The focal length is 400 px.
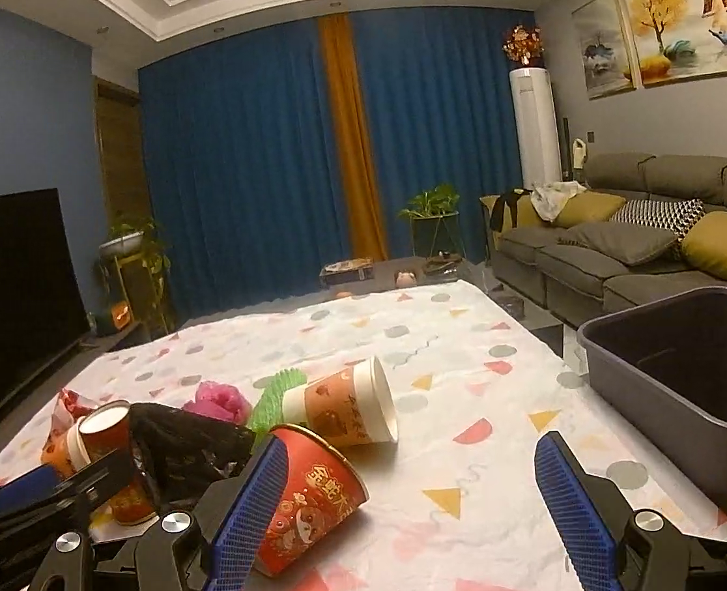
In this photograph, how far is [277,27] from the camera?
2844mm

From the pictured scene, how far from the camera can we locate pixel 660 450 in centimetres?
21.6

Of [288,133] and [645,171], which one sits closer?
[645,171]

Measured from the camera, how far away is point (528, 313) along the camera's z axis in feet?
3.69

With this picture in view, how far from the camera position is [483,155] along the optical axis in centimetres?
320.5

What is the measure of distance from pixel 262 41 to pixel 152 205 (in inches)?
65.45

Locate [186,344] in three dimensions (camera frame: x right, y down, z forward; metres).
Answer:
(-0.311, 0.077, 0.653)

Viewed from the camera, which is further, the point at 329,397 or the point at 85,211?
the point at 85,211

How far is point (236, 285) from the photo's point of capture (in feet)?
10.93

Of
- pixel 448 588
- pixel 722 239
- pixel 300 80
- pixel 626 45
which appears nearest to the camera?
pixel 448 588

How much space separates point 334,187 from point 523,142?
1613 mm

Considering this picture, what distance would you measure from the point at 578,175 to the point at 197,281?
3.29 m

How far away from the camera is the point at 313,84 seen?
3.00 meters

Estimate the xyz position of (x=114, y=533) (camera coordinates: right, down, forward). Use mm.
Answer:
(-207, 179, 235)

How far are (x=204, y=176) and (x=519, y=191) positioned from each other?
2.50 metres

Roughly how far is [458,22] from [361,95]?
3.705 feet

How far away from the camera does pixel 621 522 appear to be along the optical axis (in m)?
0.06

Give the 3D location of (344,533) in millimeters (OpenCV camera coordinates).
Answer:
(-15, 148, 221)

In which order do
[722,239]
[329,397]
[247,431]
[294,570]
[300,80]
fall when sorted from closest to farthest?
[294,570] < [247,431] < [329,397] < [722,239] < [300,80]

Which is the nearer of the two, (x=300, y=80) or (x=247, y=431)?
(x=247, y=431)

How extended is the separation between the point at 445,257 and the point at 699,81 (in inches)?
76.65

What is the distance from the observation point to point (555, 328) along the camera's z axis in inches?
40.27

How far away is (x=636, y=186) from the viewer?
6.540 ft
